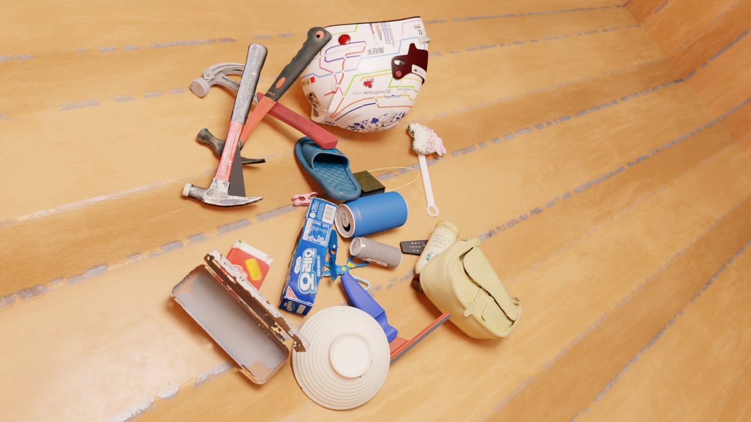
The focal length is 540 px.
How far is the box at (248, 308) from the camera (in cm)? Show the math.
Edge pixels: (191, 271), (283, 365)
True size ≈ 20.8 cm
Size in the image = sqrt((283 - 191)^2 + (365 - 271)^2) = 132 px
Depth = focal length * true size / size in the image = 540 * 20.8 / 132 = 85.1 cm
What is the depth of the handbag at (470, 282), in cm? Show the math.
Edge pixels: (447, 248), (506, 337)
True size ≈ 22.0 cm
Size in the image = sqrt((506 - 447)^2 + (337 - 248)^2) = 107 px
Depth = focal length * true size / size in the image = 540 * 22.0 / 107 = 111.0 cm
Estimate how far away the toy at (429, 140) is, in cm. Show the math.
Edge pixels: (409, 124), (446, 152)
True size ≈ 11.5 cm
Size in the image = sqrt((446 - 409)^2 + (152 - 124)^2) = 46 px
Depth = focal length * true size / size in the image = 540 * 11.5 / 46 = 135.0 cm
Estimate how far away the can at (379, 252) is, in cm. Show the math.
Edge pixels: (350, 244), (401, 261)
True size ≈ 10.9 cm
Size in the image = sqrt((401 - 350)^2 + (261 - 244)^2) = 54 px
Depth = focal length * true size / size in the image = 540 * 10.9 / 54 = 109.0 cm
